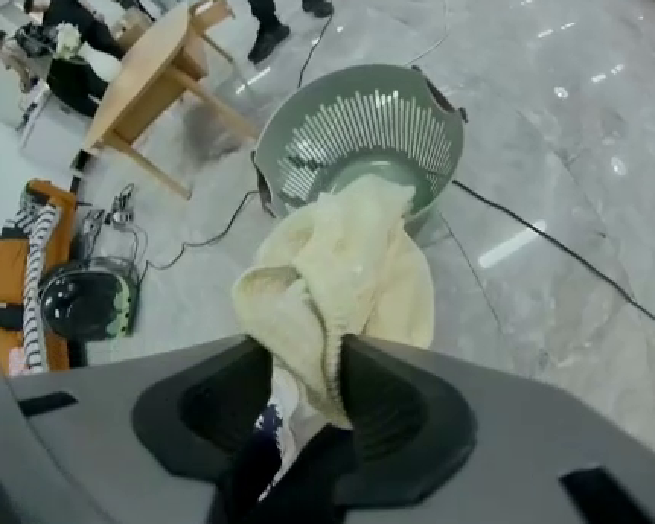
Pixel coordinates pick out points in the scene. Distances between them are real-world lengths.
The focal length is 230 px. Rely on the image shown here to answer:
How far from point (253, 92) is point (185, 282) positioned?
898mm

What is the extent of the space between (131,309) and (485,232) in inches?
52.47

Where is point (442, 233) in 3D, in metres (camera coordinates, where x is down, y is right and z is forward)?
(-0.062, 0.281, 0.534)

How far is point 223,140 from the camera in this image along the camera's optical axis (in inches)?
34.19

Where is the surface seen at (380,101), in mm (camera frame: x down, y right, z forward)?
(-327, 115, 403)

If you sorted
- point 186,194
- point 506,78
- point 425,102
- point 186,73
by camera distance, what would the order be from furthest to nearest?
point 186,194, point 506,78, point 186,73, point 425,102

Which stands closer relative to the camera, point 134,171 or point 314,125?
point 314,125

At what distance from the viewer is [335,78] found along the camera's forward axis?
1.187 ft

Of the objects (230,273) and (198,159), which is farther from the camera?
(198,159)

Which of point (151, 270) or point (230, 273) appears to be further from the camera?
point (151, 270)

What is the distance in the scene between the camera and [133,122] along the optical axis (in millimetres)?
477

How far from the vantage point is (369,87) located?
377mm

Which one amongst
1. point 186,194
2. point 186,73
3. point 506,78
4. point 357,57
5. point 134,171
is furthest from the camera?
point 134,171

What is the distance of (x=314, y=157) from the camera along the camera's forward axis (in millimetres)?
541

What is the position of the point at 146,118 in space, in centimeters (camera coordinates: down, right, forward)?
(-42.1, -55.1, 49.5)

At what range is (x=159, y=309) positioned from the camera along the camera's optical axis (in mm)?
843

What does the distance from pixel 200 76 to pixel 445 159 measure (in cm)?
68.2

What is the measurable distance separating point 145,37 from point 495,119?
142.5 cm

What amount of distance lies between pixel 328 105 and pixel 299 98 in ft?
0.237

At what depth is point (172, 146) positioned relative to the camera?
100.3cm

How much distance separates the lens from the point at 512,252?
1.559 feet

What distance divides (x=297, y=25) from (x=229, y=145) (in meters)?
0.832

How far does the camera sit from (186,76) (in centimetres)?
43.9
